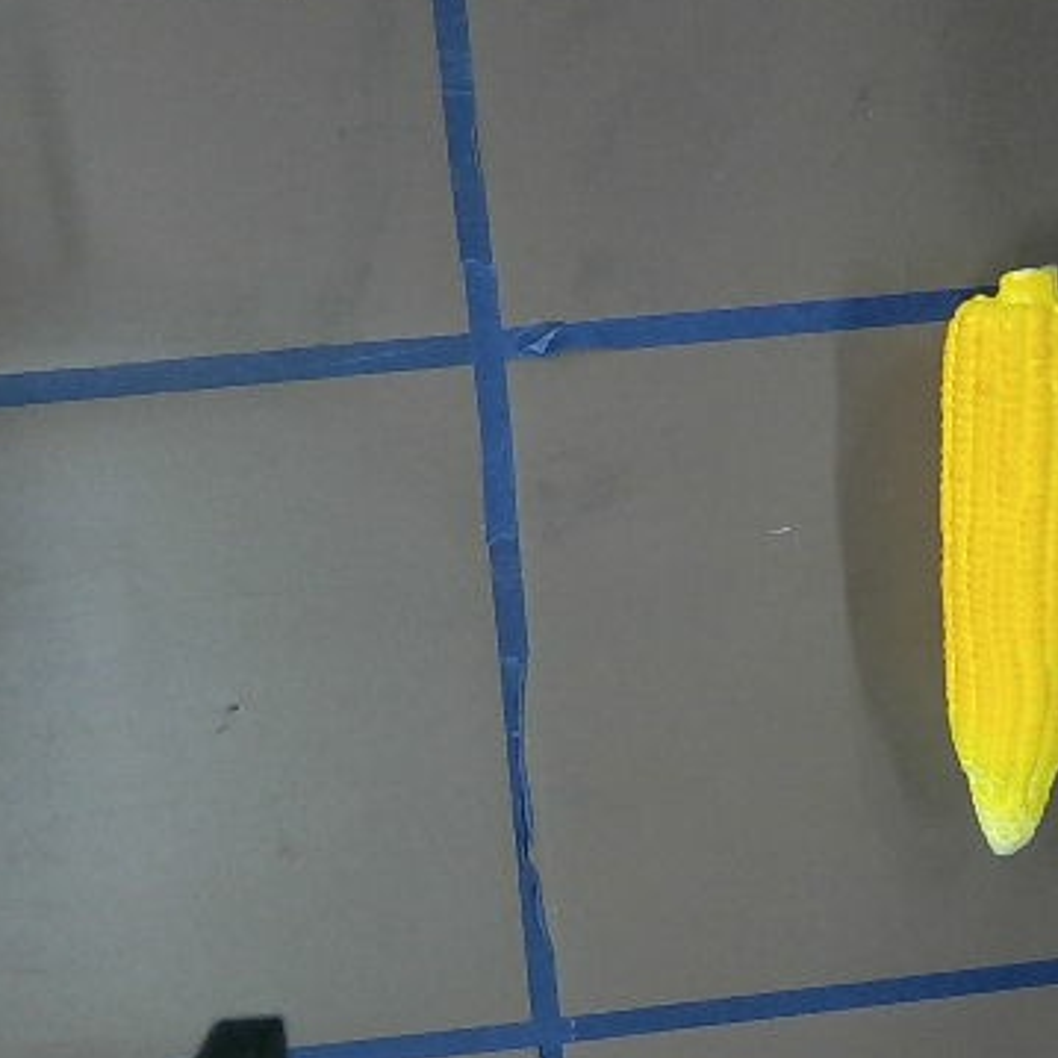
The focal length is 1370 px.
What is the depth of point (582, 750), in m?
0.46
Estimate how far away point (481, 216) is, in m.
0.42
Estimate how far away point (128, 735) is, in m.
0.45
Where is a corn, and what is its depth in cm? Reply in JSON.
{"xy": [1032, 346], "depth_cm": 40.2}
